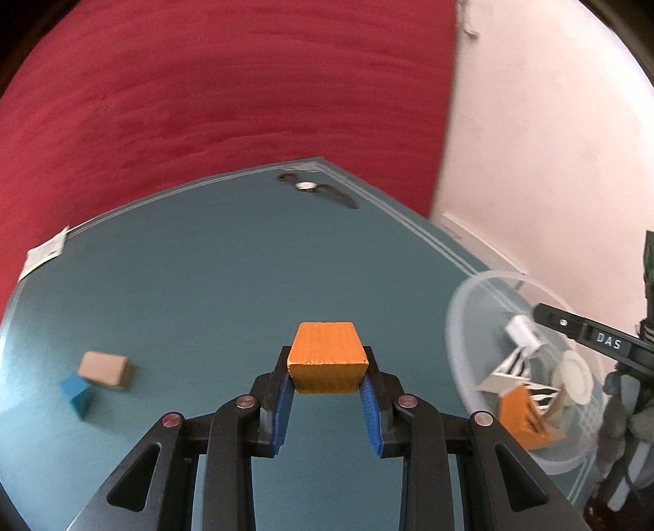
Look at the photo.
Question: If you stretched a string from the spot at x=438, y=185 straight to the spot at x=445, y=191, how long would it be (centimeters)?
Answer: ~3.9 cm

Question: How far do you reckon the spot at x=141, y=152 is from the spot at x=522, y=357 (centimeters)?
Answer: ~67.9 cm

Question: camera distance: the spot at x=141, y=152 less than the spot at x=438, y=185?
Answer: Yep

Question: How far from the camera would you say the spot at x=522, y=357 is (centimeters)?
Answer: ~15.8 cm

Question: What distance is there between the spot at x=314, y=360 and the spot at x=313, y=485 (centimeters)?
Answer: ~10.4 cm

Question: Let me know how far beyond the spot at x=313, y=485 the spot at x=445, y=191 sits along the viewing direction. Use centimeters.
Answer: ~77.8 cm

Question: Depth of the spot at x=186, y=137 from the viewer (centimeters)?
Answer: ~43.2 cm

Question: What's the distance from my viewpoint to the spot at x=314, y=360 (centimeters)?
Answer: ~9.0 cm

